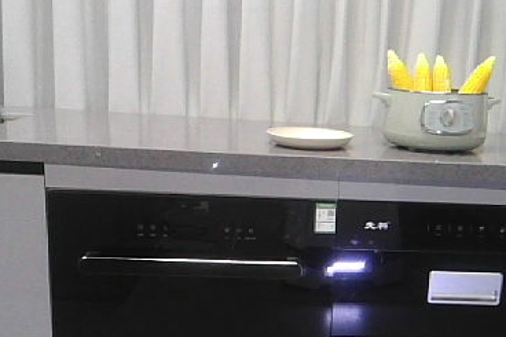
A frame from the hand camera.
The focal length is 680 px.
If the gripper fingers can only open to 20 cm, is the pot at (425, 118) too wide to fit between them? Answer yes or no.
no
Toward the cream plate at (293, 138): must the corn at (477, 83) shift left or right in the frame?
left
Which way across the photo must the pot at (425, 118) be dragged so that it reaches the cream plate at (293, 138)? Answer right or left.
left
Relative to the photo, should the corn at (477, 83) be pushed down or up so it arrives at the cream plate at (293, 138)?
down
